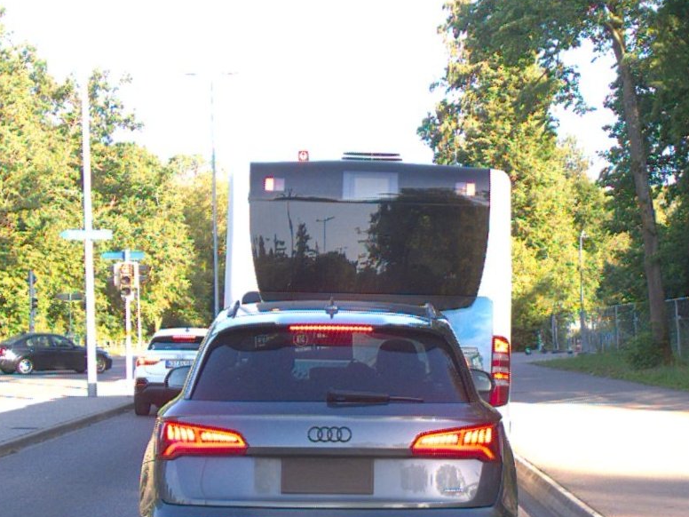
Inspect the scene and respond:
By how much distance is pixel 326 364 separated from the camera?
6640 millimetres

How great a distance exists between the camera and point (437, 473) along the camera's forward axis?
21.4 ft

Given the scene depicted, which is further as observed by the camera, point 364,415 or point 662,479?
point 662,479

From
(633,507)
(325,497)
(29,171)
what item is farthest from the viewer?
(29,171)

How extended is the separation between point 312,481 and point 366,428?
0.33 m

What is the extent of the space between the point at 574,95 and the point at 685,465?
103ft

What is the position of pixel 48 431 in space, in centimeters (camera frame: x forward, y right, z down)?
(2015, -416, 231)

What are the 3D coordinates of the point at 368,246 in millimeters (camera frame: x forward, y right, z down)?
(12311, 201, -96)

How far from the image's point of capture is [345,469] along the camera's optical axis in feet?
21.3

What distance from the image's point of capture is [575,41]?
4037 centimetres

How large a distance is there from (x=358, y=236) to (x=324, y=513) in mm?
6038

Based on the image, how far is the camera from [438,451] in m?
6.61

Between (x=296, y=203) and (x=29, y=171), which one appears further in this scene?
(x=29, y=171)

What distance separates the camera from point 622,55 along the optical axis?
1567 inches

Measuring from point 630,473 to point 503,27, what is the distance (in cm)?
2676

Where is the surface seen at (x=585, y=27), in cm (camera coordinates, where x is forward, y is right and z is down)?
(3981, 666, -608)

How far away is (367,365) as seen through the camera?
6.68 m

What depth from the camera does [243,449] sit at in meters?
6.58

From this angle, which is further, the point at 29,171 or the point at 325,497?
the point at 29,171

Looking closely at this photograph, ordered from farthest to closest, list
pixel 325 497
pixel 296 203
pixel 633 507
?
pixel 296 203 → pixel 633 507 → pixel 325 497

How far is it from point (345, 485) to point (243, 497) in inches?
18.4

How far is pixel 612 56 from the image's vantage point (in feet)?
138

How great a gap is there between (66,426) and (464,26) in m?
24.9
